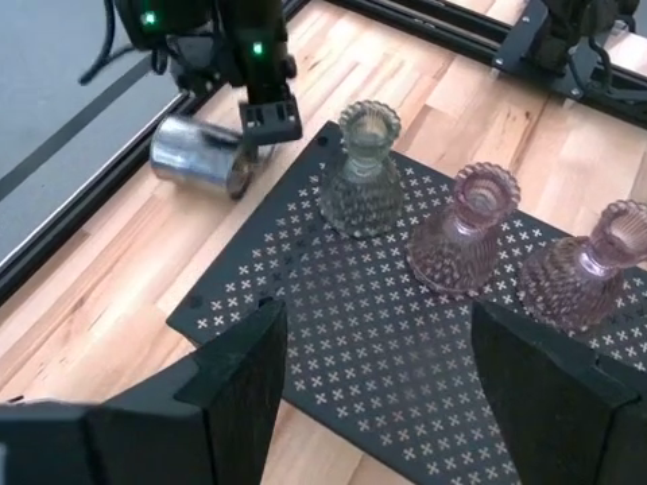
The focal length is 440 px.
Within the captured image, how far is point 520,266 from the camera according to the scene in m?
0.319

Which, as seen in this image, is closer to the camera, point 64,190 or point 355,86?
point 355,86

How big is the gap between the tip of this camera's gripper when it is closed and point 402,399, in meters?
0.191

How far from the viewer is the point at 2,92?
1.827 metres

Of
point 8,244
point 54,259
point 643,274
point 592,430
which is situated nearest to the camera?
point 592,430

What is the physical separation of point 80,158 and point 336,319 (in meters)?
1.694

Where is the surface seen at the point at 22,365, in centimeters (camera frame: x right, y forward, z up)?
(-29.0, 42.9, -11.9)

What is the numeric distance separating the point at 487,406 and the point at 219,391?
259mm

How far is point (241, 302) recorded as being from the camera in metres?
0.311

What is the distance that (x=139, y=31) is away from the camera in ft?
1.141

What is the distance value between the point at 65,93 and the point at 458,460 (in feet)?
6.824

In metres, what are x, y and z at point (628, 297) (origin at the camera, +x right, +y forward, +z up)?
(0.228, 0.312, -0.041)

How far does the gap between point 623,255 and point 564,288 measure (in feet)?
0.178

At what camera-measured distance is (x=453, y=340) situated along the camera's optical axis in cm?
29.6

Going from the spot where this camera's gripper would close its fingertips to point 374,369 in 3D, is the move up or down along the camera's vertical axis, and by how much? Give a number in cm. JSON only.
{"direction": "down", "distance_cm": 6.4}

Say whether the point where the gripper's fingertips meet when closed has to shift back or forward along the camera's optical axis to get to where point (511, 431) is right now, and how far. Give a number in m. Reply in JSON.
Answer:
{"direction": "back", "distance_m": 0.025}

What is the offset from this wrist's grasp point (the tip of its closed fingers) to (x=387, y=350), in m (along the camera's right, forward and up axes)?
(0.029, 0.184, -0.053)

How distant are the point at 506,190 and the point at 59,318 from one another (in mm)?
436

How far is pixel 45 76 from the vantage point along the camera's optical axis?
188.0 centimetres

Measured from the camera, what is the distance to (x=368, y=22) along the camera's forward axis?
66.1cm

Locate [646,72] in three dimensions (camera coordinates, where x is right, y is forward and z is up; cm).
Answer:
(46.7, 60.5, 24.7)

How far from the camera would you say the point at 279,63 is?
408 mm

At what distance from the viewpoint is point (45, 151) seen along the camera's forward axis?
1684 millimetres

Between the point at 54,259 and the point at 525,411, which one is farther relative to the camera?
the point at 54,259

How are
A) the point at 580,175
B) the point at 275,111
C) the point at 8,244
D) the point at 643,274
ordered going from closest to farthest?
the point at 643,274
the point at 275,111
the point at 580,175
the point at 8,244

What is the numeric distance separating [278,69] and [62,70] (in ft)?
6.278

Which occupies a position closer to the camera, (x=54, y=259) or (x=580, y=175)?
(x=54, y=259)
